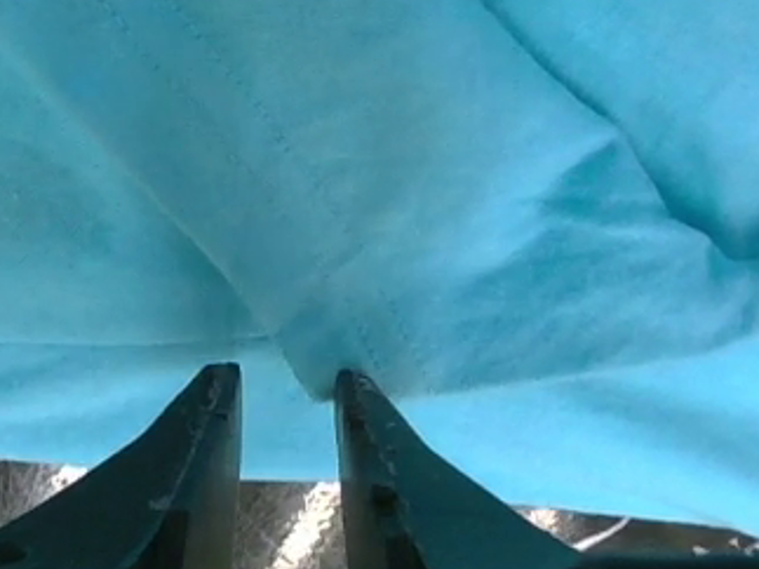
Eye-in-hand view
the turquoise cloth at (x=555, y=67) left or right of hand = Right.
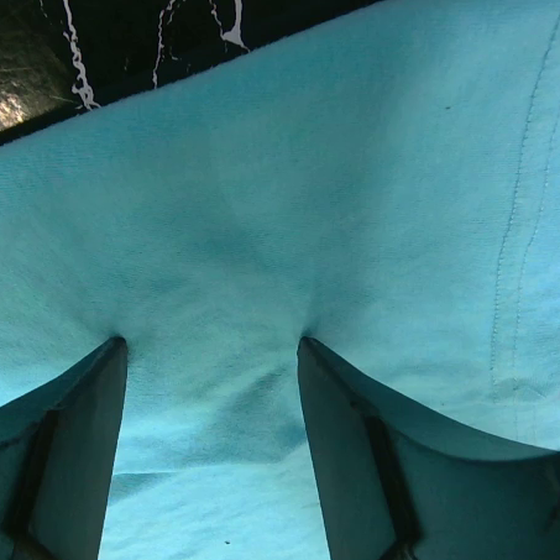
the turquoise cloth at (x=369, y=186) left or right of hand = Right.
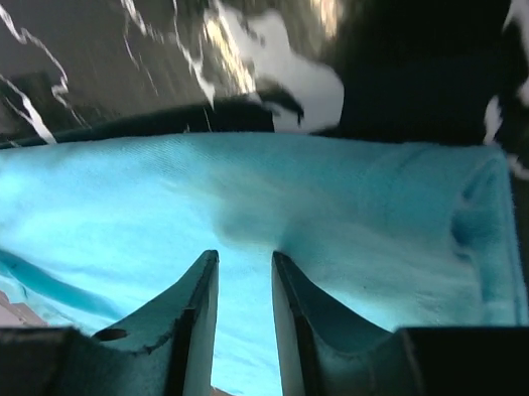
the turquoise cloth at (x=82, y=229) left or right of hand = Left.
